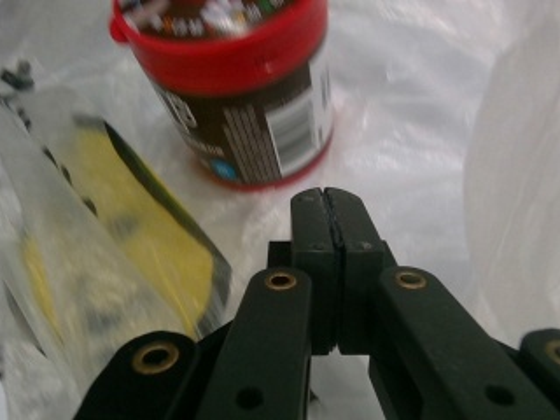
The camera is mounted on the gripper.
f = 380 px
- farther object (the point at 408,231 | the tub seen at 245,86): The point at 408,231
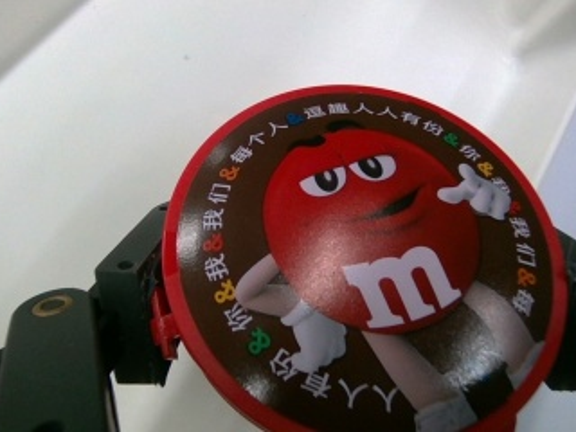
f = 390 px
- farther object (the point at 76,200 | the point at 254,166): The point at 76,200
